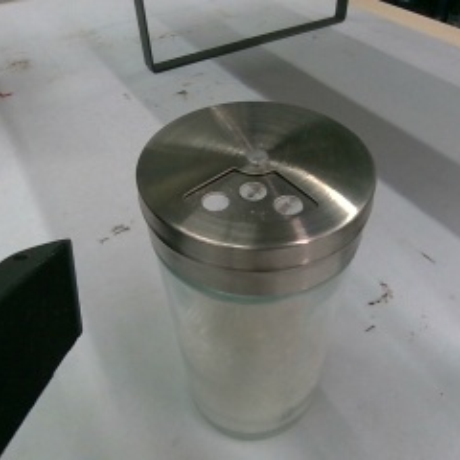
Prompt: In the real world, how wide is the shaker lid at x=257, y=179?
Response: About 4.5 cm.

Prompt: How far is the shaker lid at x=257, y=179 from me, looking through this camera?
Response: About 8.3 cm.

